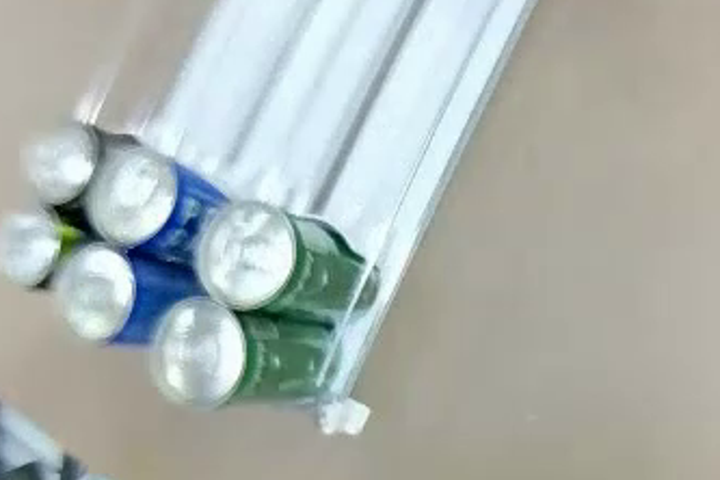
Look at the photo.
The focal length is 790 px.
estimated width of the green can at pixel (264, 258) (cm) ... 4.9
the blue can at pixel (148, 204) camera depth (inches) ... 14.7
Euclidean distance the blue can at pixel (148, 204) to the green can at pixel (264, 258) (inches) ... 2.9
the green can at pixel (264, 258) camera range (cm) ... 35.8
